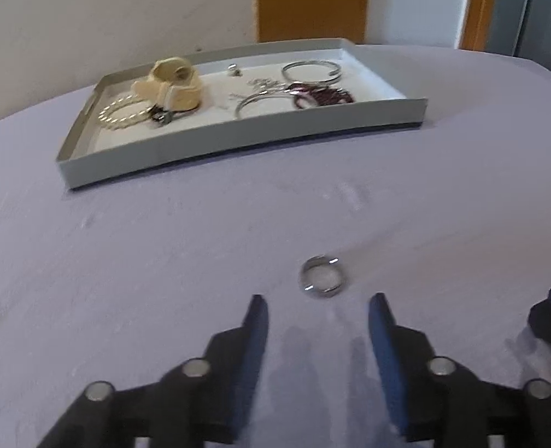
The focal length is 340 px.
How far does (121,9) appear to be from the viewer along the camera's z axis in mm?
353

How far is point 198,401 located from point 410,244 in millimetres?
145

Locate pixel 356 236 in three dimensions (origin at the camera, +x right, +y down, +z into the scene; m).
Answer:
(0.045, 0.007, 0.183)

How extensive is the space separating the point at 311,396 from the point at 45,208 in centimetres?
23.0

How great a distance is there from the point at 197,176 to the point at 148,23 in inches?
12.27

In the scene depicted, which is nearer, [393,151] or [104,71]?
[393,151]

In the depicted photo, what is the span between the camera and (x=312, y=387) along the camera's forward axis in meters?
0.127

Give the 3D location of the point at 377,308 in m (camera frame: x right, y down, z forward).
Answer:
(0.035, 0.029, 0.109)

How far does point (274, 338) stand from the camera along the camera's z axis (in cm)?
14.4

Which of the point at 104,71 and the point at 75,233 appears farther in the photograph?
the point at 104,71

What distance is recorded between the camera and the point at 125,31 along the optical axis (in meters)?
0.377

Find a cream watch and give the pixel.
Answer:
(170, 85)

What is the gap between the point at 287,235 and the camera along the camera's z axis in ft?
0.608

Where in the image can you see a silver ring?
(322, 276)

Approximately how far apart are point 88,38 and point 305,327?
0.470 meters

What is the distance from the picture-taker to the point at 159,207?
8.16 inches

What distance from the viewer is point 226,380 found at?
7.8cm

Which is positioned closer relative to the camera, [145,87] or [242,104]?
[145,87]

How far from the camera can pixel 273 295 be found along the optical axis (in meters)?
0.159

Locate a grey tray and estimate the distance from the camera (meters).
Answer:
(233, 135), 0.230 meters
